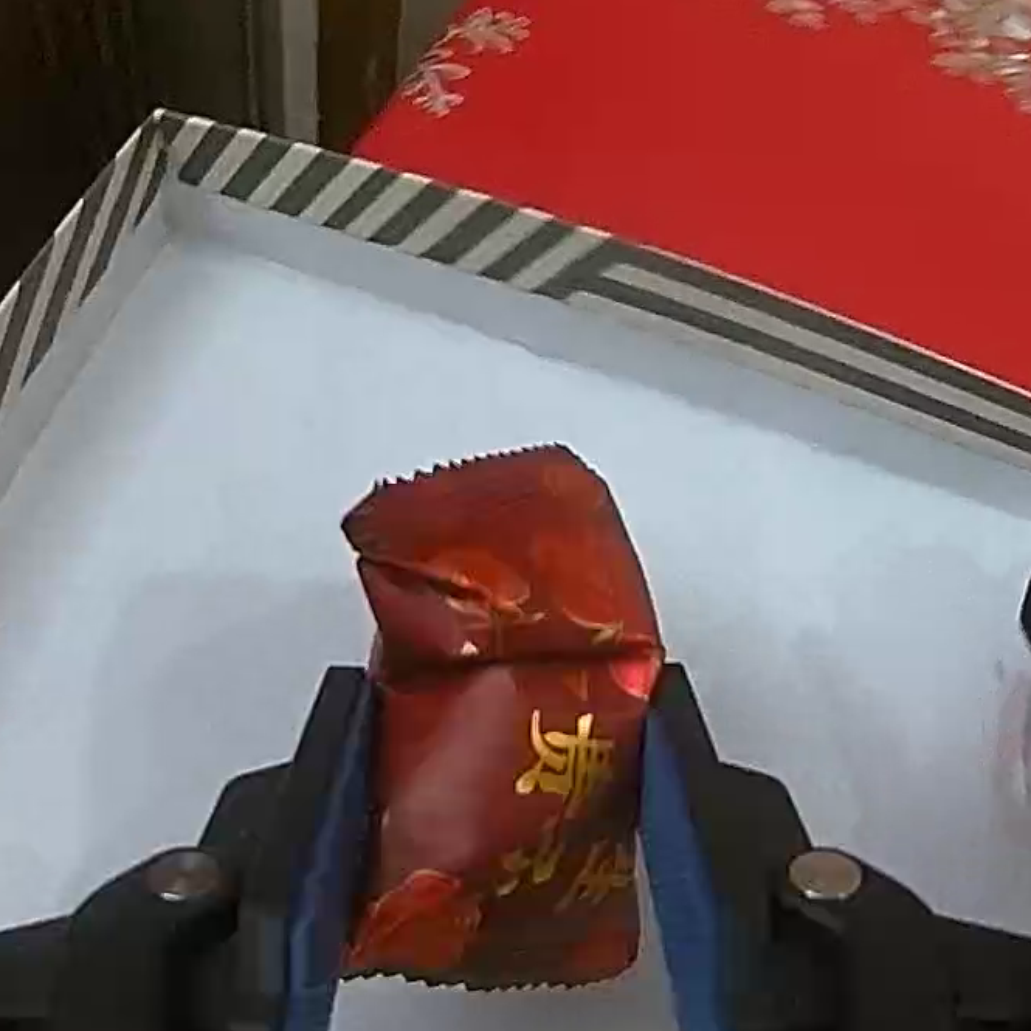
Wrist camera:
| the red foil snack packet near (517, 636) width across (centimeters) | 3 |
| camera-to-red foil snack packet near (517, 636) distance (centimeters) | 11 |
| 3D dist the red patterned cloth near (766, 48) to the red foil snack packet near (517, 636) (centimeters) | 26 |
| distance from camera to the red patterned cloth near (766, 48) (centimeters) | 29 |
